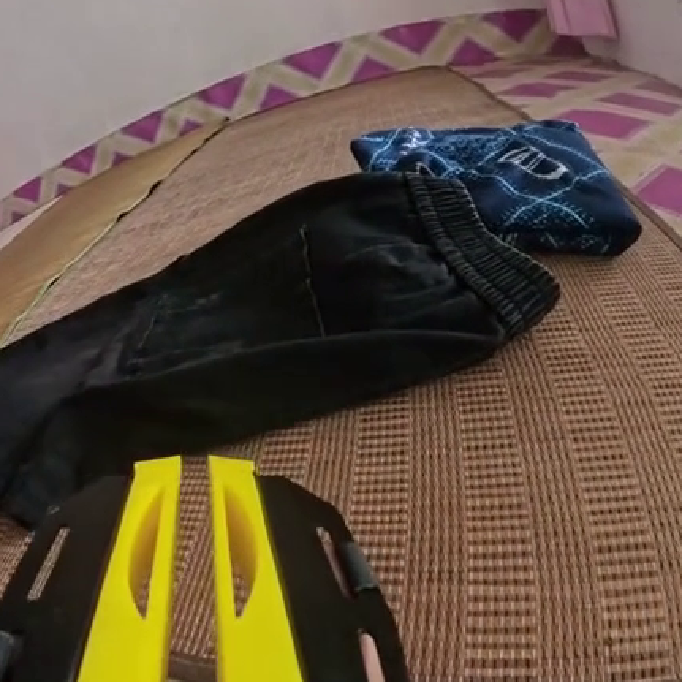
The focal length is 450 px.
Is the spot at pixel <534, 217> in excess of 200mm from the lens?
yes
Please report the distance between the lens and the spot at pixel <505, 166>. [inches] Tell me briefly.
The distance between the lens and the spot at pixel <505, 166> is 24.1in.
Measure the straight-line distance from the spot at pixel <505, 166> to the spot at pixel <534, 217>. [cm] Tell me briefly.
As the crow flies, the spot at pixel <505, 166> to the spot at pixel <534, 217> is 11.9cm.
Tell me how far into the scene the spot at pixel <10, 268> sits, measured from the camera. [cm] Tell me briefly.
Relative to the camera, the spot at pixel <10, 268> sits at a depth of 144.0cm.
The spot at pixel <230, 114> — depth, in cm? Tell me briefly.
The estimated depth of the spot at pixel <230, 114> from the camera is 234.5cm.
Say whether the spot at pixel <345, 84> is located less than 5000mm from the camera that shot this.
yes
